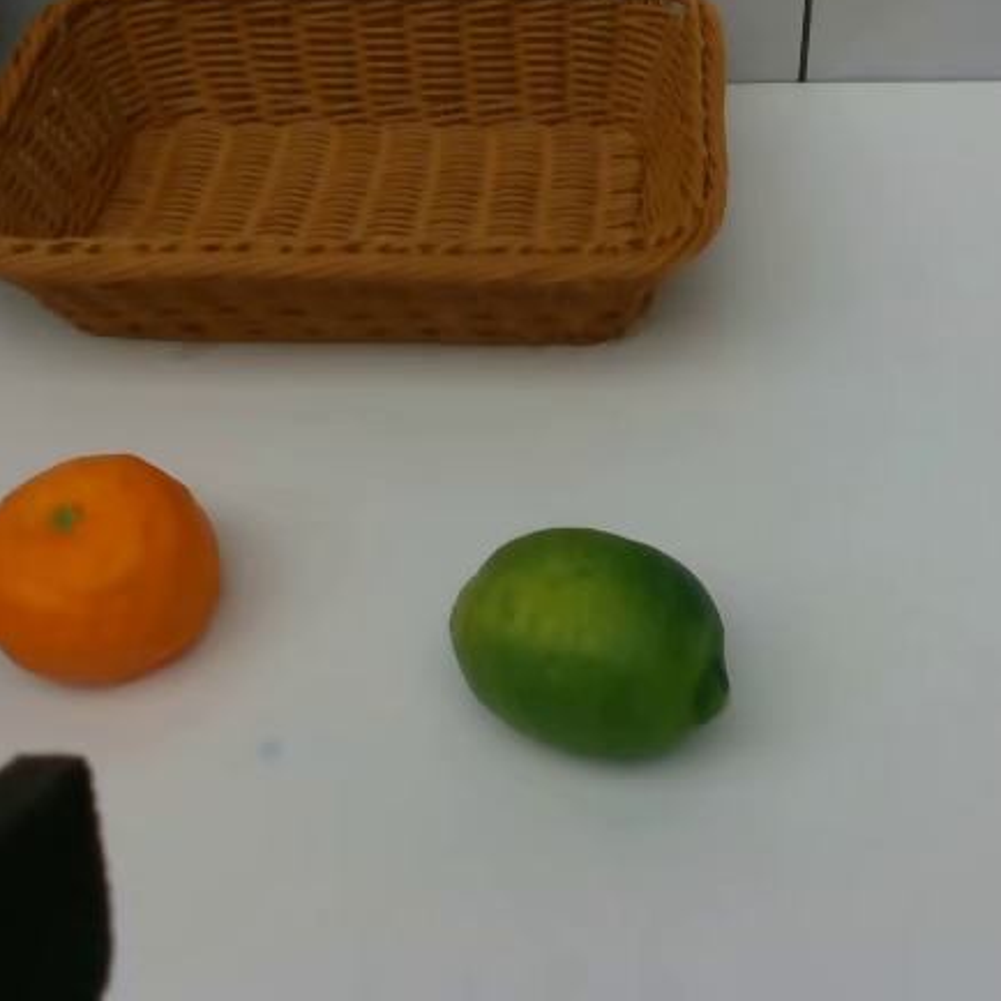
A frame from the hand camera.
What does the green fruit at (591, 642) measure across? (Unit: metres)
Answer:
0.084
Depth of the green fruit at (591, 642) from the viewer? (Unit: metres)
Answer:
0.385
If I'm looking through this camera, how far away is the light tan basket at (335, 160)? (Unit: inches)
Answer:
24.9
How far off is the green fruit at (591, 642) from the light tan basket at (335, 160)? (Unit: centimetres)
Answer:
33.1
